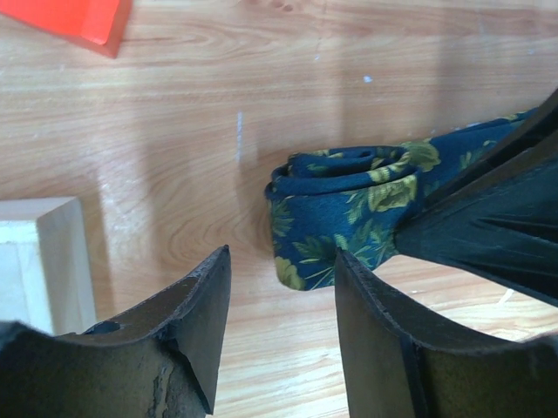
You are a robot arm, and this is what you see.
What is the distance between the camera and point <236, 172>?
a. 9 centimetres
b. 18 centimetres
b
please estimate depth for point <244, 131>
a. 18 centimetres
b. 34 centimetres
a
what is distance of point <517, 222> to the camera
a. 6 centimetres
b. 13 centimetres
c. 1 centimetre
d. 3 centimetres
b
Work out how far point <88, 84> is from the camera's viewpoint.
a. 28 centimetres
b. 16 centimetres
b
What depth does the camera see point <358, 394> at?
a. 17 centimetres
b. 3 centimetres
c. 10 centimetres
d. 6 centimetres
c
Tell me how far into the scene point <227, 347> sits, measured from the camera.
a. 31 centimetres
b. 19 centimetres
b
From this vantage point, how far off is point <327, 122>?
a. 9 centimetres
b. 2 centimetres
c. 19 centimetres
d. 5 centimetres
c
